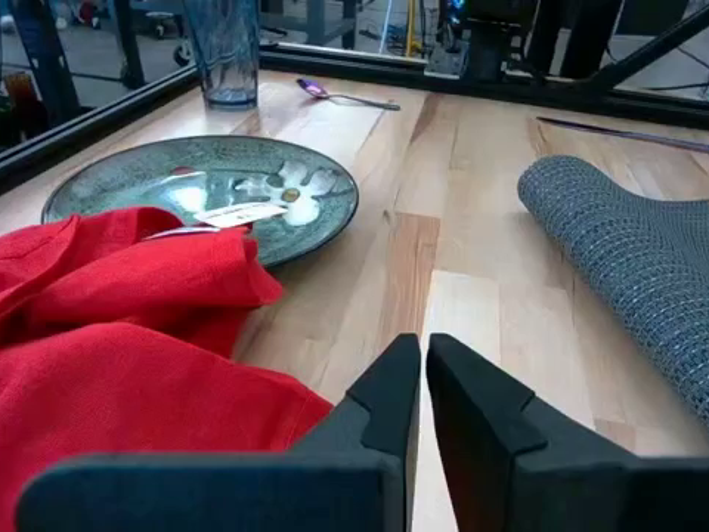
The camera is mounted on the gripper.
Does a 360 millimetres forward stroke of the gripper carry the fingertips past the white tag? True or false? True
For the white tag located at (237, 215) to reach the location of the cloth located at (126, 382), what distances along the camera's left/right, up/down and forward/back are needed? Left 0 millimetres, then down 82 millimetres, then back 144 millimetres
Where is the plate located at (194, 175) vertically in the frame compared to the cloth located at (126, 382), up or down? Up
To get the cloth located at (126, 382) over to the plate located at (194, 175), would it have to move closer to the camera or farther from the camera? Farther
